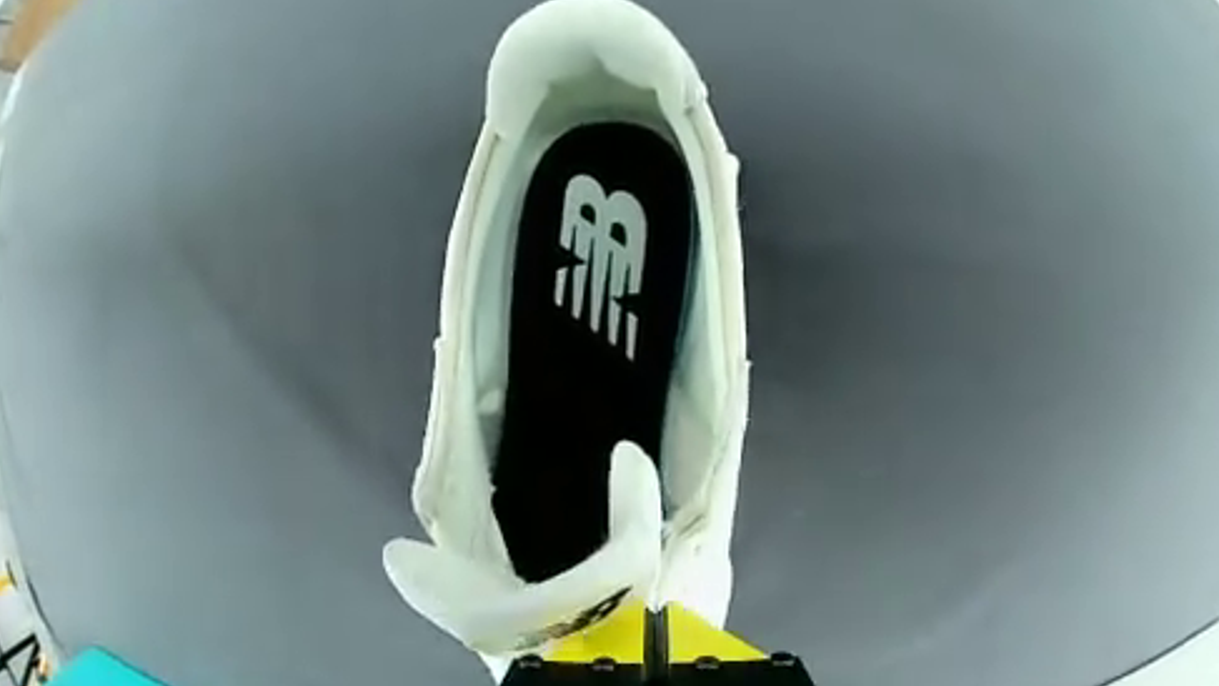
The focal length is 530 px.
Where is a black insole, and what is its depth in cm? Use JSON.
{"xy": [604, 229], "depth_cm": 16.8}
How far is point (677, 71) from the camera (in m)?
0.10
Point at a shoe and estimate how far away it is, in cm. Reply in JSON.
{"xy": [589, 391], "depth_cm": 17.9}
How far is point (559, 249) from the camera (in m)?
0.17
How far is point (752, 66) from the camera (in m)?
0.20
